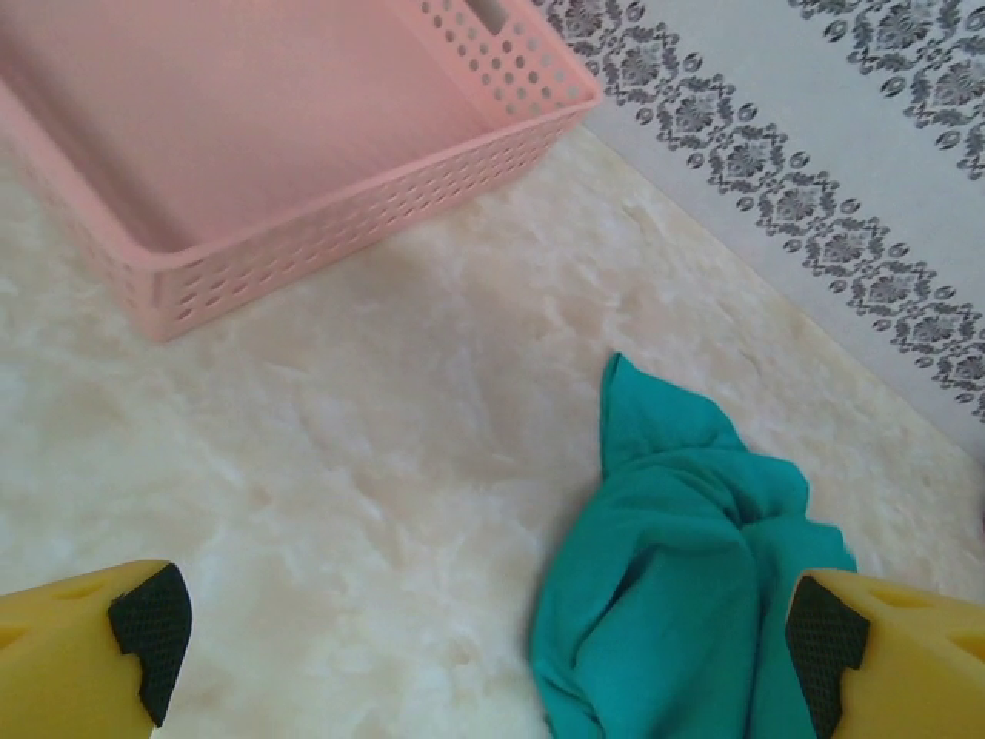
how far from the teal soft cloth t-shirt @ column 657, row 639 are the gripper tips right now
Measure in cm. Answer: 23.0
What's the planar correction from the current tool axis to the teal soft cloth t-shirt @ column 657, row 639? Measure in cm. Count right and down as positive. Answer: 8.2, 16.8
